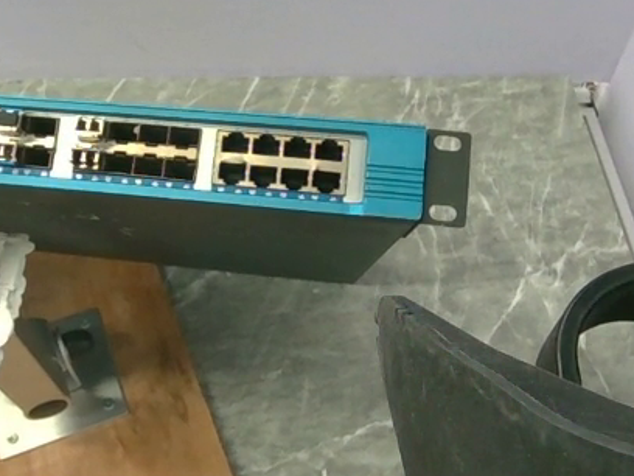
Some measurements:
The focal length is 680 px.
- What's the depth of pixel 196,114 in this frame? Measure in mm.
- 304 millimetres
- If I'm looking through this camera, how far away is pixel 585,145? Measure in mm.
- 693 millimetres
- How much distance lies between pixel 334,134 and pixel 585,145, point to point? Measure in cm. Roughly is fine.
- 46 centimetres
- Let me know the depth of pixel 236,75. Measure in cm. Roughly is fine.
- 73 centimetres
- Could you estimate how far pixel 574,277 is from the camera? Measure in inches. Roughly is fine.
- 24 inches
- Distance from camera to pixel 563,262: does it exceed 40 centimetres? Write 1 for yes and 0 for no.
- 1
